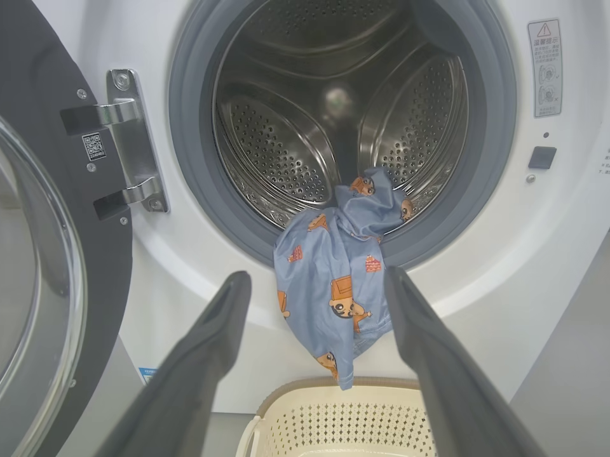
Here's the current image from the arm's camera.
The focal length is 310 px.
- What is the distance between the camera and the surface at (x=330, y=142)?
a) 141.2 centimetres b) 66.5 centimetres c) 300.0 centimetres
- b) 66.5 centimetres
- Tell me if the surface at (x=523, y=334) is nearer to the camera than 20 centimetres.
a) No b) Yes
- a) No
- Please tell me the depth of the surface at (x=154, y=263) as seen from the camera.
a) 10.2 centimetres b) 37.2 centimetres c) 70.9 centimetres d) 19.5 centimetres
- b) 37.2 centimetres
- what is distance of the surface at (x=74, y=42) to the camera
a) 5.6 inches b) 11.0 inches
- b) 11.0 inches
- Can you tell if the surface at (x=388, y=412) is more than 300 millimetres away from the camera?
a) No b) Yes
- b) Yes
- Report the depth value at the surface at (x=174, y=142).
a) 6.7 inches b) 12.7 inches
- b) 12.7 inches
